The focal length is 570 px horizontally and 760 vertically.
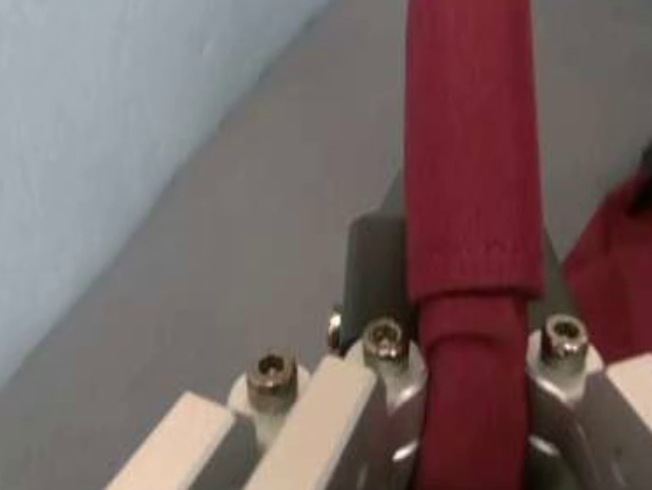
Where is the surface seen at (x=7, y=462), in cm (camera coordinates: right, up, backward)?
(-28.8, -14.8, -54.6)

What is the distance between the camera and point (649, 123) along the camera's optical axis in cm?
53.1

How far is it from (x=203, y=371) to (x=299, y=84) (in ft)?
0.97

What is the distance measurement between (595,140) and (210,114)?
17.11 inches

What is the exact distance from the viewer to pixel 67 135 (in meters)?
0.57

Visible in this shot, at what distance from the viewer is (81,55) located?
55.5 cm

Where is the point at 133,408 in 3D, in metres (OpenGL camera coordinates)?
(-0.173, -0.111, -0.536)

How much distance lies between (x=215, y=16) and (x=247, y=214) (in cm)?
18.2

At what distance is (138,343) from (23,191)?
15.1cm

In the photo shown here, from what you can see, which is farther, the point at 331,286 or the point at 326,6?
the point at 326,6

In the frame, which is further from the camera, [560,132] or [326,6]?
[326,6]

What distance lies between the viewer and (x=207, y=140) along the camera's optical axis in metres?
0.69

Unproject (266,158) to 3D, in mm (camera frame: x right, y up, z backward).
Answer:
(-66, 74, -647)

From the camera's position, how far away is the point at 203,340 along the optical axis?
1.802 feet

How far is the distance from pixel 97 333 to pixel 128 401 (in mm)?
83

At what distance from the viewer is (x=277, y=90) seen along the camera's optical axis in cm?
70.2

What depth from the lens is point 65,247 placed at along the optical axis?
1.977 ft

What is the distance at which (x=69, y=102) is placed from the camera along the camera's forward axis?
1.838 feet

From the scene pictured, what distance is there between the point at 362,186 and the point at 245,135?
0.17m

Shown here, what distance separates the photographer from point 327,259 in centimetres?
55.0
